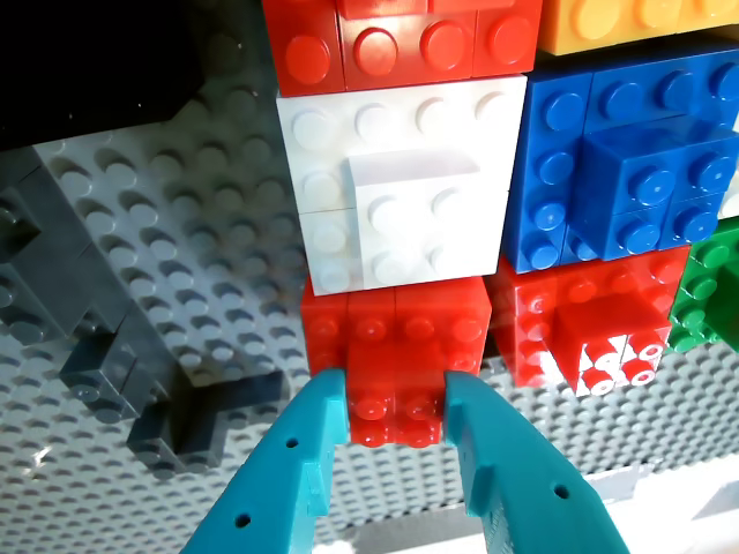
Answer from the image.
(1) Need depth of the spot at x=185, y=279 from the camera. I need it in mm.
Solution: Estimated at 78 mm.
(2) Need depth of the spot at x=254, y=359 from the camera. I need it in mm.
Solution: Estimated at 94 mm.
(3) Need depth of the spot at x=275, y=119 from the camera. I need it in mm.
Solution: Estimated at 63 mm.
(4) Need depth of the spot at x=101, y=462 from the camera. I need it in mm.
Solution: Estimated at 110 mm.
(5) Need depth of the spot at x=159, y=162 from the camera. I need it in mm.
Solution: Estimated at 65 mm.
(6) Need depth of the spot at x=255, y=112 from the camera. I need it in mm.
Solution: Estimated at 62 mm.
